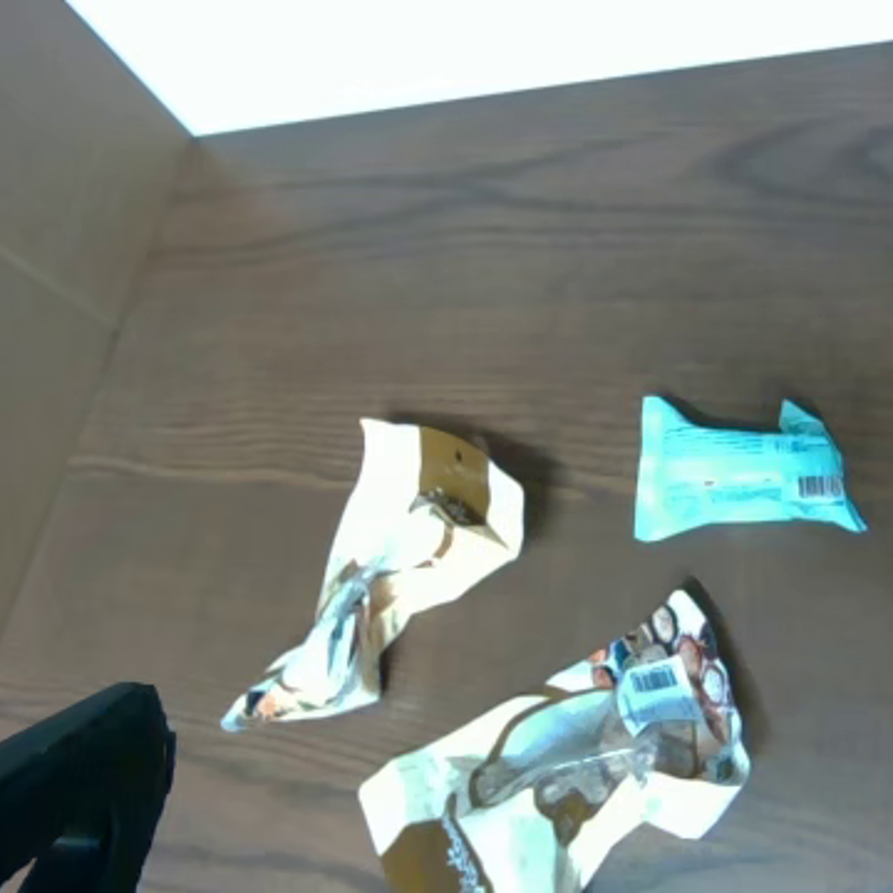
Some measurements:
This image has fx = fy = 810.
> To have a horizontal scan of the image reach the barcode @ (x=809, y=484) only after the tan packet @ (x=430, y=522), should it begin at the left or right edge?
Left
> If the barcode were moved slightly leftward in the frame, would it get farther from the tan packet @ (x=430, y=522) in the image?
No
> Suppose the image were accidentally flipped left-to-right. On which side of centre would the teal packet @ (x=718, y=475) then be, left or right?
Left
